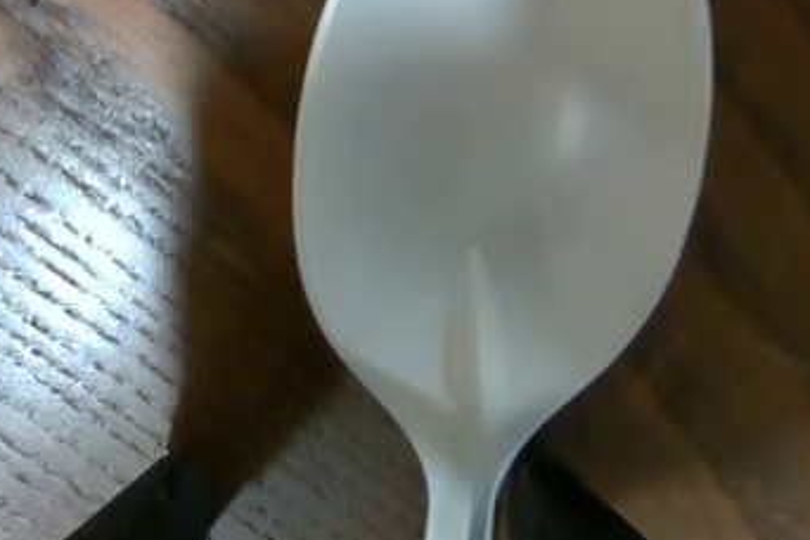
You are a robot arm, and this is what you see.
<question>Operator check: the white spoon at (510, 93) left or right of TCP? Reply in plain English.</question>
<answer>I'd say right.</answer>
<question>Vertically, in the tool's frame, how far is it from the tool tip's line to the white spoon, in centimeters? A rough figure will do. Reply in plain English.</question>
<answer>Should be 5 cm up.</answer>
